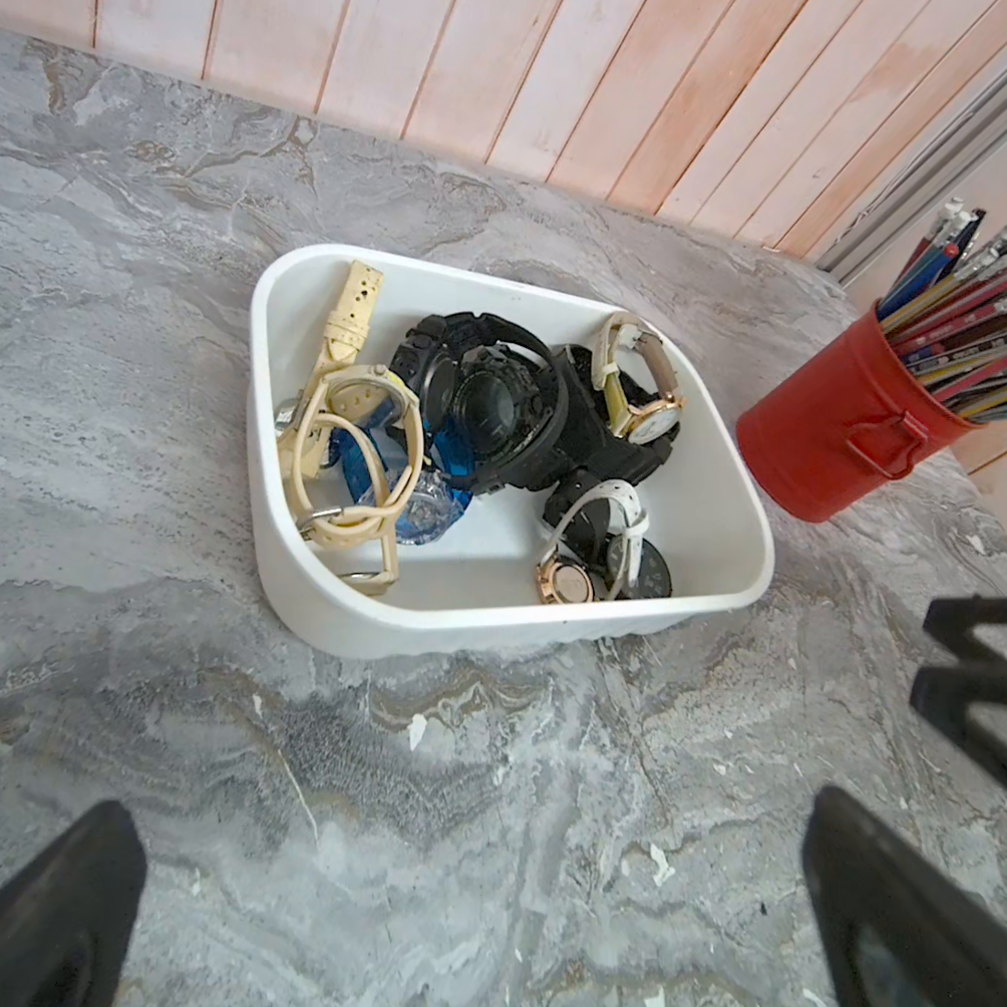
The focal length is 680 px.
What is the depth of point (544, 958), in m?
0.240
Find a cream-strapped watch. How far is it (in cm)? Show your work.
Position in the image: (645, 420)
Edge pixels: (611, 315), (656, 439)
Span in the image = sqrt((656 - 611)^2 + (439 - 315)^2) = 132 px
Actual span ≈ 6.9 cm
Distance from the camera = focal length * actual span / span in the image = 680 * 6.9 / 132 = 35.5 cm
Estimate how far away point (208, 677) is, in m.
0.237
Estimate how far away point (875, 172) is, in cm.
68.0
